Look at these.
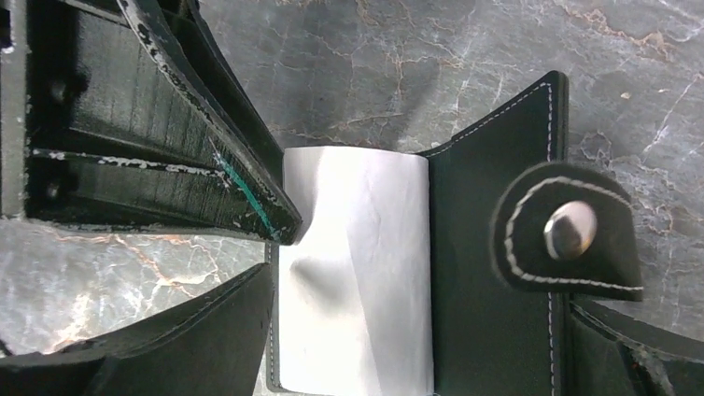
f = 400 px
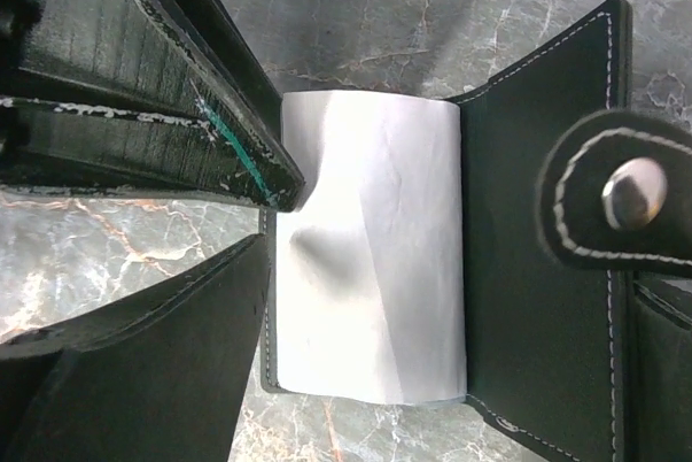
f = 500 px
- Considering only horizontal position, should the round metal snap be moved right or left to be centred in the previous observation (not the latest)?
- Left.
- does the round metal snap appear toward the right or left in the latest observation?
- Right.
